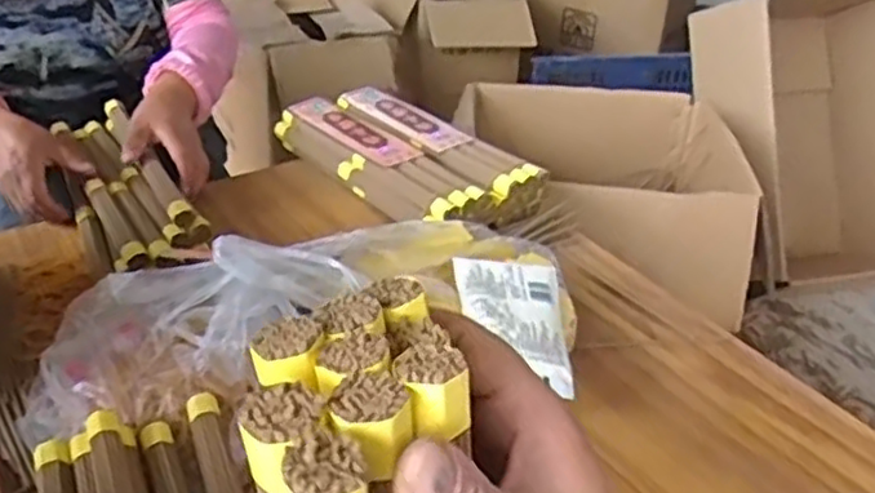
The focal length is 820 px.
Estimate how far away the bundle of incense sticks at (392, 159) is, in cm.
96.4
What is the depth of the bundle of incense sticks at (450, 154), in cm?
99.8
